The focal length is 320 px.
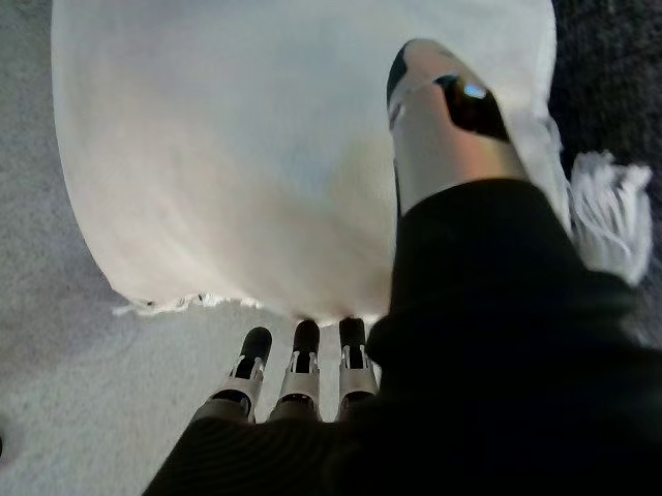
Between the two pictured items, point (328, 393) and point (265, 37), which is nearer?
point (265, 37)

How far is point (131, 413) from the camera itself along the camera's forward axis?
321mm

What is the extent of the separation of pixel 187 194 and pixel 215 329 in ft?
0.89

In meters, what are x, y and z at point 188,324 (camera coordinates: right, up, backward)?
(-0.155, -0.077, -0.350)

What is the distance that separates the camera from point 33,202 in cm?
29.5

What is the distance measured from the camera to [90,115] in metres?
0.14

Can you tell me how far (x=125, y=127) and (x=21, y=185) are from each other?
257mm

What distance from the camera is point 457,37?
0.09 m

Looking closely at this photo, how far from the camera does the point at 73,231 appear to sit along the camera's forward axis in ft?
1.01

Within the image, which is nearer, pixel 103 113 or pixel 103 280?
pixel 103 113

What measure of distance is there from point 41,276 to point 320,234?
0.33 m

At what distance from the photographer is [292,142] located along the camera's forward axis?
0.10 metres

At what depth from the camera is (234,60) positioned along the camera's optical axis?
9.7 centimetres

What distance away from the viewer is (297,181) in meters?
0.10

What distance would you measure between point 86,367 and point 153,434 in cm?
9.6

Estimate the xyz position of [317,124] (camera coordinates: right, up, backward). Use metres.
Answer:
(-0.004, 0.038, -0.091)

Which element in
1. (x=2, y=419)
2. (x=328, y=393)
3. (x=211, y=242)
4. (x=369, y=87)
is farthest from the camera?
(x=328, y=393)

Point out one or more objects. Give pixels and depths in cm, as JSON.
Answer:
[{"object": "frayed tassel", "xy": [610, 207], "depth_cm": 10.0}]
